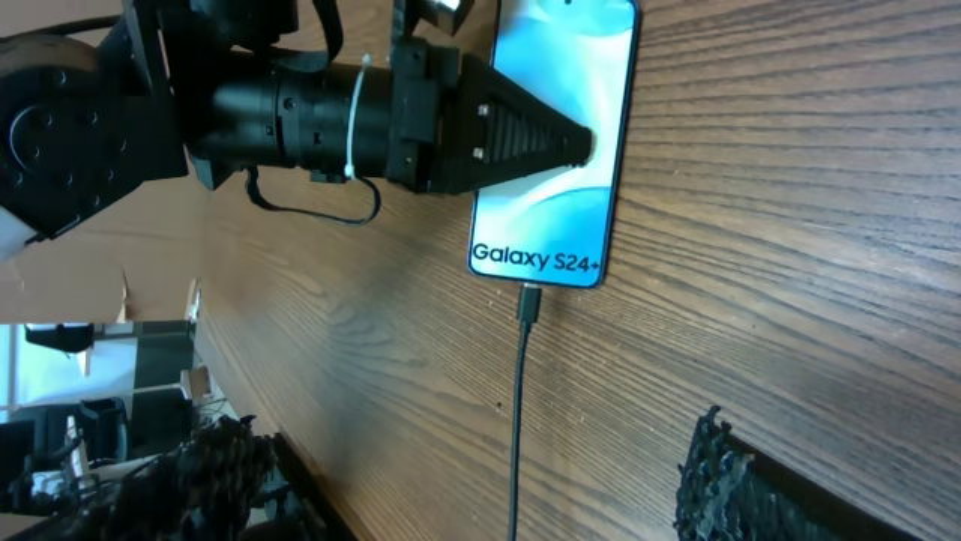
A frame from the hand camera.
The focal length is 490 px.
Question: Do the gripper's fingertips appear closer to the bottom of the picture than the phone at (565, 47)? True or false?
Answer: True.

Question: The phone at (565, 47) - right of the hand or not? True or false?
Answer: True

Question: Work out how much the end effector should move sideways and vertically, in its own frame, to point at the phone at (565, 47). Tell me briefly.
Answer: Shift 49 mm to the right and 70 mm up.

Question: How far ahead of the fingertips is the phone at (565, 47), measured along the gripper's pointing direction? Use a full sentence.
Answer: Only counting the approach direction, the phone at (565, 47) is forward of the fingertip plane by 232 mm.

